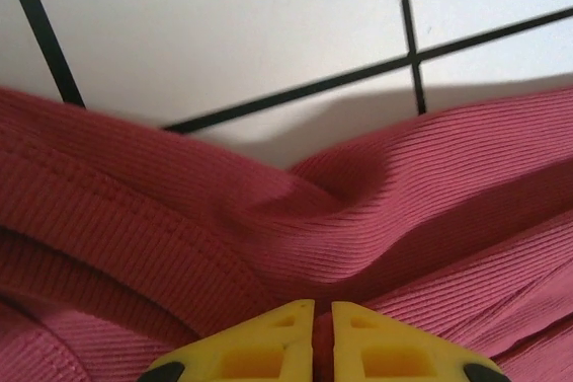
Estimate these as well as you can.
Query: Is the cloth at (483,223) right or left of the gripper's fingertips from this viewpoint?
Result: right
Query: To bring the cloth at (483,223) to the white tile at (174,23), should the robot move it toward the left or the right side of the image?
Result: left
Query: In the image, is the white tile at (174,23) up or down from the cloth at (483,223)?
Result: up
